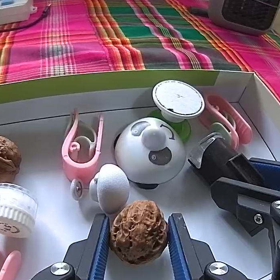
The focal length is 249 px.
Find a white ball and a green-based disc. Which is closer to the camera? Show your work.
White ball: pixel (112, 187), depth ≈ 11.8 cm
Green-based disc: pixel (178, 98), depth ≈ 15.0 cm
Compare the depths: 11.8 < 15.0
Closer to the camera: white ball
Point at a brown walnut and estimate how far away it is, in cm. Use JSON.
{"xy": [137, 237], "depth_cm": 10.0}
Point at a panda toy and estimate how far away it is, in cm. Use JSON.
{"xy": [150, 151], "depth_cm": 13.9}
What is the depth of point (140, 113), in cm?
18.1
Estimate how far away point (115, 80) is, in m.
0.16
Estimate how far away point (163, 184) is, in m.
0.15
